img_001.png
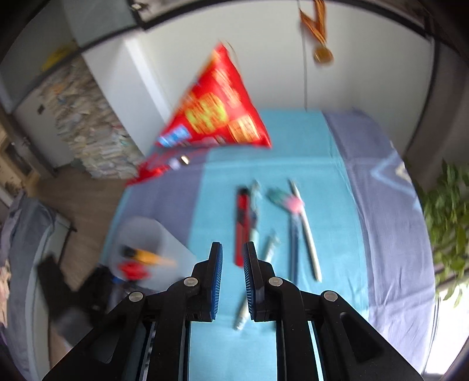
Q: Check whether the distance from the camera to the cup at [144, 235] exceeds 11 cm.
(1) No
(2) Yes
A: 2
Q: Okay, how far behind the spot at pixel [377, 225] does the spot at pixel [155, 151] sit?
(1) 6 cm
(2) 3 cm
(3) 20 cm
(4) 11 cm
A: 3
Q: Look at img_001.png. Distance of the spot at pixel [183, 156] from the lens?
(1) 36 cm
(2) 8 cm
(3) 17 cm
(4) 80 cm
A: 1
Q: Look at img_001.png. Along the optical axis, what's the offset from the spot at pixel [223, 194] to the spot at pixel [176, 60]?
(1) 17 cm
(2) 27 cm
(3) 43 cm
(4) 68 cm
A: 1
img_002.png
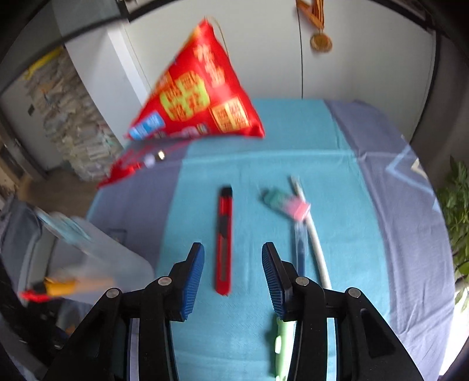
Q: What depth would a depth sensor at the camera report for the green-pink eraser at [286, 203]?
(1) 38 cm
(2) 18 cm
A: 2
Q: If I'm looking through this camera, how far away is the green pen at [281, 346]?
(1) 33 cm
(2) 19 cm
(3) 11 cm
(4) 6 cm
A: 3
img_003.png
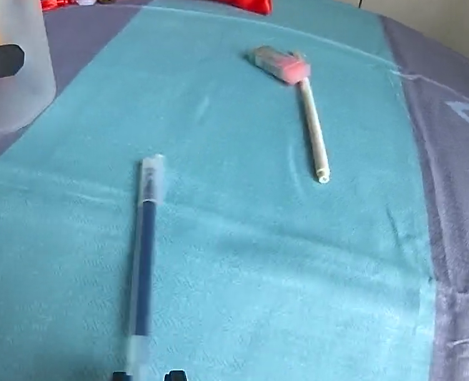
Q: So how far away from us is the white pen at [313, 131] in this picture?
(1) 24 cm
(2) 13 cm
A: 1
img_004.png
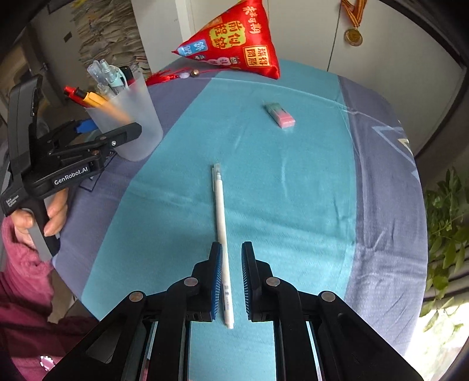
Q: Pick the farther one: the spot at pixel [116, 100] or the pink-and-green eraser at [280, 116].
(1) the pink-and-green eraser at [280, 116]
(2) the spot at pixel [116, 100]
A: 1
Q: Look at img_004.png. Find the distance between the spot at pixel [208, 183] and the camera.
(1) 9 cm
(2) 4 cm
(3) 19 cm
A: 3
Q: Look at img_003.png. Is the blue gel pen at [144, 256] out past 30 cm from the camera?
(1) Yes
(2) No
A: 2
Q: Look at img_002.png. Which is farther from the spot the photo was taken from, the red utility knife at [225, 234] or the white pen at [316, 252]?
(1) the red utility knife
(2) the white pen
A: 1
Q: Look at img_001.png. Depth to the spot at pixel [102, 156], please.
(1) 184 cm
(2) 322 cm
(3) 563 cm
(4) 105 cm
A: 4
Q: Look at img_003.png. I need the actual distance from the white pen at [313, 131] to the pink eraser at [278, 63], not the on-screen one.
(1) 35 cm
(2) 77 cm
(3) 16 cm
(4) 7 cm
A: 4
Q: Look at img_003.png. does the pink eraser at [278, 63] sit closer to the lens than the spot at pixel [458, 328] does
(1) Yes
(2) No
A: 2
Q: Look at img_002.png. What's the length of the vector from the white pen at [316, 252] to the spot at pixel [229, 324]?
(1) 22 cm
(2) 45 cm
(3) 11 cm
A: 3
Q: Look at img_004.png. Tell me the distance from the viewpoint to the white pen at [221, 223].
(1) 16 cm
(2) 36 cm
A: 1
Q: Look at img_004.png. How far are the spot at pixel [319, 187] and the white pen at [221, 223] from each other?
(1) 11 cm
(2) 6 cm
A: 1
